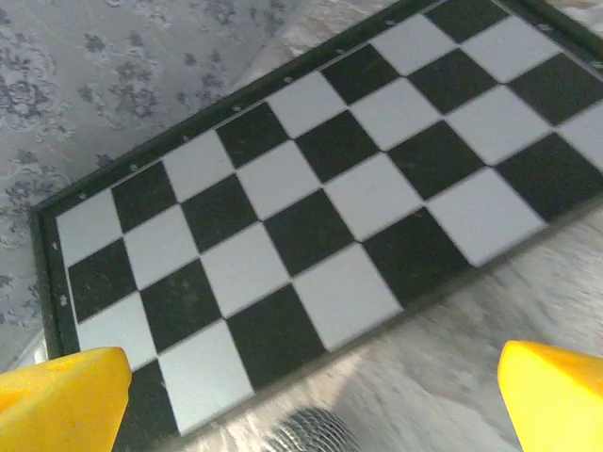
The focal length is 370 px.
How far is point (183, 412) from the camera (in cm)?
17.6
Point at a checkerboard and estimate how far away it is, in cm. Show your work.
Position in the image: (311, 207)
Opposite edges: (61, 352), (584, 53)
Size in pixels = √((584 − 61)² + (352 − 53)²) = 602 px
Physical size ≈ 33.8 cm
Distance = focal length × physical size ÷ size in pixels = 370 × 33.8 ÷ 602 = 20.8 cm
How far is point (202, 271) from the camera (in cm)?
20.5
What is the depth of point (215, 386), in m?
0.178
